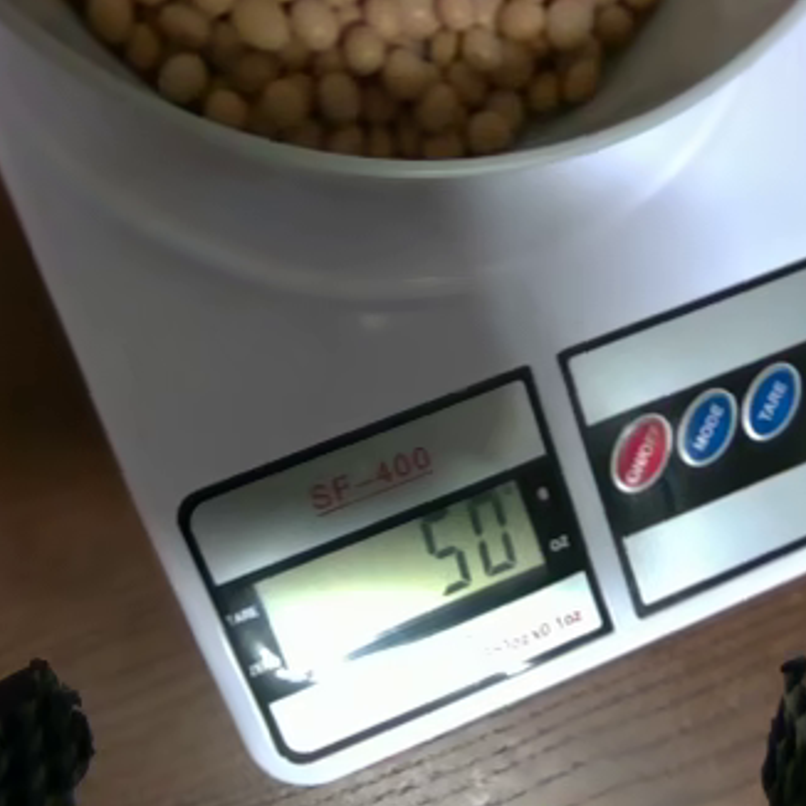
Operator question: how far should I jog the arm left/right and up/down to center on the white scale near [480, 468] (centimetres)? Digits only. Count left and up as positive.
(-0.9, 0.2)
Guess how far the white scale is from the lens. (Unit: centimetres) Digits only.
14.9
